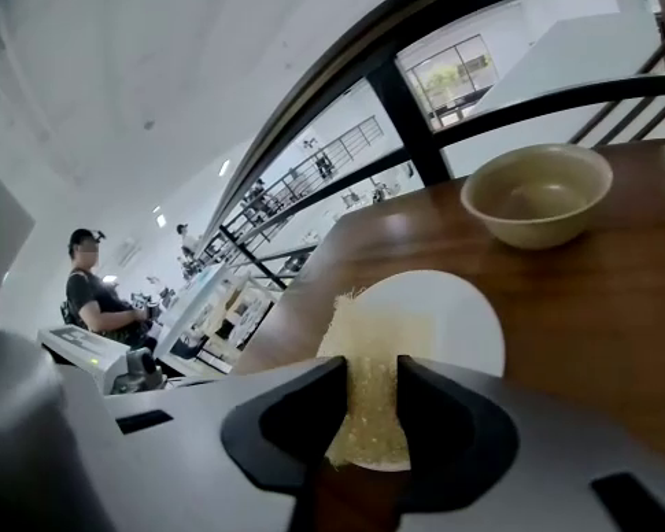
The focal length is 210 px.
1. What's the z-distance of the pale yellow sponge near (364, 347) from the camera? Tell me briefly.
Looks like 0.105 m.
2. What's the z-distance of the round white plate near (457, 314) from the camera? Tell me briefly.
Looks like 0.128 m.
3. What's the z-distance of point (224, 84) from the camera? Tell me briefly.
Looks like 2.841 m.
